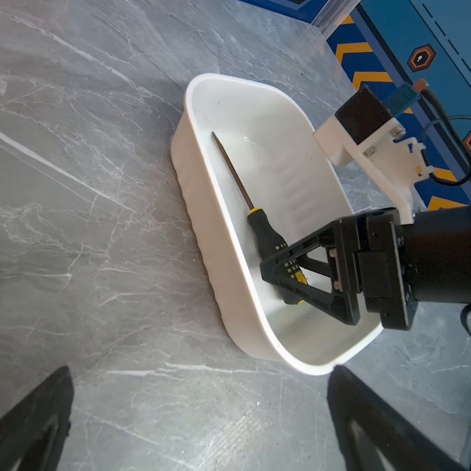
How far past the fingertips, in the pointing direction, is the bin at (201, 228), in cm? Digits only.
14

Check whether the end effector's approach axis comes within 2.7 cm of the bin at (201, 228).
Yes

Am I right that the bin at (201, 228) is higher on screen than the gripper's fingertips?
Yes

